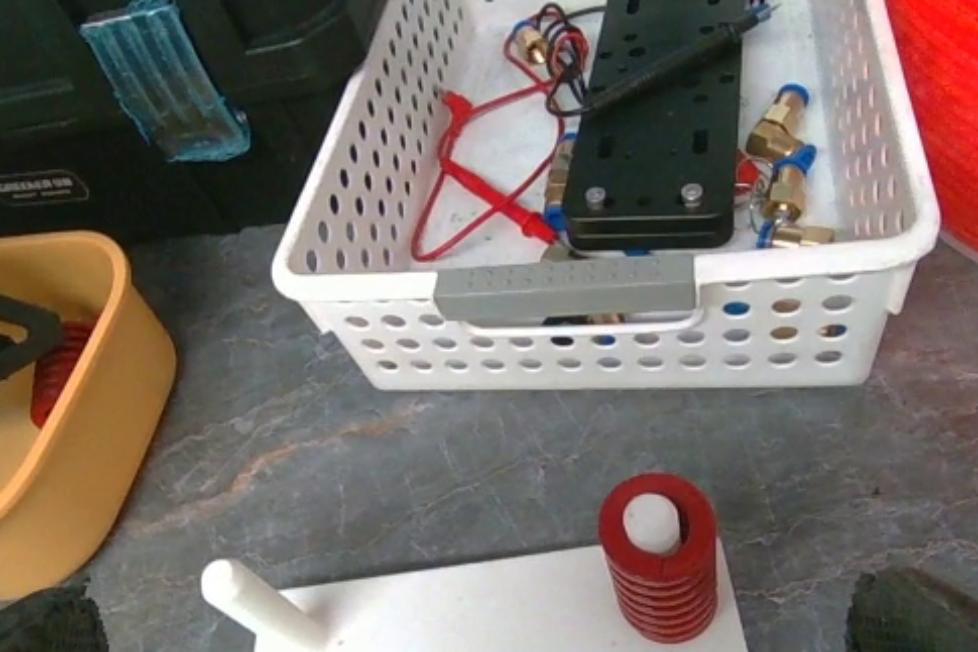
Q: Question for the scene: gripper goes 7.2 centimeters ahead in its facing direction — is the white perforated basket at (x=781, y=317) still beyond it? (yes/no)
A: Yes.
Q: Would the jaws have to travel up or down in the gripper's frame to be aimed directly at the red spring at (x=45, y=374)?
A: Down.
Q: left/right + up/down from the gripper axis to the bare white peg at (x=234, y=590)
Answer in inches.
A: 2.4 inches to the left / 3.4 inches down.
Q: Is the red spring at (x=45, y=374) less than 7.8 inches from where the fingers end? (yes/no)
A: No.
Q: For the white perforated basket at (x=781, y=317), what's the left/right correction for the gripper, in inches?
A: 4.0 inches to the right.
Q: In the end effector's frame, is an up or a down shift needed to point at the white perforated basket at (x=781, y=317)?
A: Down.
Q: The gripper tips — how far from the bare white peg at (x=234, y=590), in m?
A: 0.140 meters.
